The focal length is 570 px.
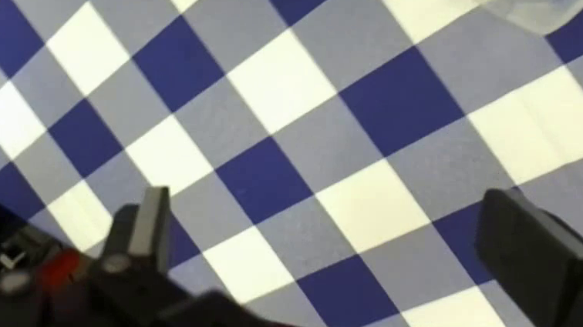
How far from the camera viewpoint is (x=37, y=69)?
33.1 cm

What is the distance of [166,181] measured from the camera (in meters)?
0.337

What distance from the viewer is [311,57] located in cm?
28.2

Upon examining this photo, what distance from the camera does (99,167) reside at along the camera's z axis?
1.140 feet

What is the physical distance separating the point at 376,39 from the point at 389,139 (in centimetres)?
5.0

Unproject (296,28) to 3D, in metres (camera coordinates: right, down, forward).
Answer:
(0.002, -0.067, 0.278)

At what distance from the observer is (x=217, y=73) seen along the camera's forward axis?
0.982ft

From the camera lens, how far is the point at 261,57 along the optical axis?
0.948ft

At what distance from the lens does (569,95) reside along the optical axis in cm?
25.8

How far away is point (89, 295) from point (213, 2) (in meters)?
0.206

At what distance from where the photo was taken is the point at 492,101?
26.8cm

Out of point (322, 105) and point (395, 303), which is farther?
point (395, 303)

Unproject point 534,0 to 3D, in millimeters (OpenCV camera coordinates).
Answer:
(99, -68, 246)

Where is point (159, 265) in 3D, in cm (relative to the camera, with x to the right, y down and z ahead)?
(-2.9, 2.3, 12.3)

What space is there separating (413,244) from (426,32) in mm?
111

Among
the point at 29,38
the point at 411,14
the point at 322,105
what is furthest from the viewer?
the point at 29,38

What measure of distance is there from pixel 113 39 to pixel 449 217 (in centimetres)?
20.3

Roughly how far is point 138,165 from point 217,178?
2.06 inches

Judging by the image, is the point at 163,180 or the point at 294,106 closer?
the point at 294,106

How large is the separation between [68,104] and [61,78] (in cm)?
1.7

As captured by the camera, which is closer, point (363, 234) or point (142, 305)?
point (142, 305)

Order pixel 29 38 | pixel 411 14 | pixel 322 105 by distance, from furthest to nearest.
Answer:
pixel 29 38, pixel 322 105, pixel 411 14

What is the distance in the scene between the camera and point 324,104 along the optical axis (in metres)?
0.289
